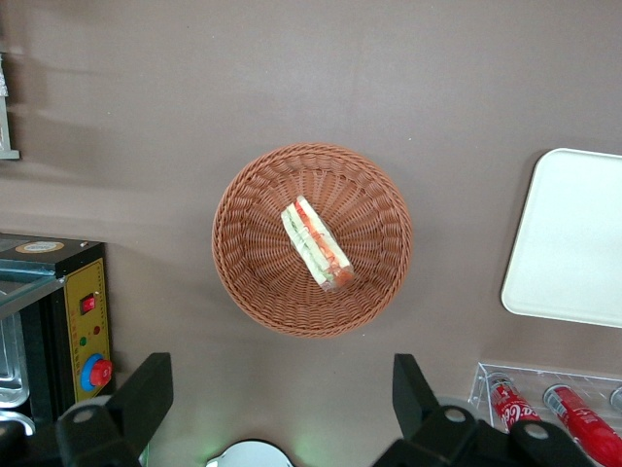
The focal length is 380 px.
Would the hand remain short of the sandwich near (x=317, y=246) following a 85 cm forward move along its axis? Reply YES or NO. NO
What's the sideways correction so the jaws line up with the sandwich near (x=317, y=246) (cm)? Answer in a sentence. The lateral shift required before the jaws line up with the sandwich near (x=317, y=246) is 1.9 cm to the right.
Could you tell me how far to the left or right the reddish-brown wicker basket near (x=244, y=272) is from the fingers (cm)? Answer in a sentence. The left/right displacement of the reddish-brown wicker basket near (x=244, y=272) relative to the tool tip is 9.5 cm to the left.
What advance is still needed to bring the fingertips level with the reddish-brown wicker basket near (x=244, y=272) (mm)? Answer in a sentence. Along the gripper's pointing direction, the reddish-brown wicker basket near (x=244, y=272) lies ahead of the fingertips by 428 mm.
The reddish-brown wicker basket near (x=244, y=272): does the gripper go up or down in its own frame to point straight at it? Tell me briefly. It's down.
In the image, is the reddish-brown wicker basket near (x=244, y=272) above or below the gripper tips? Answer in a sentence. In the image, the reddish-brown wicker basket near (x=244, y=272) is above the gripper tips.
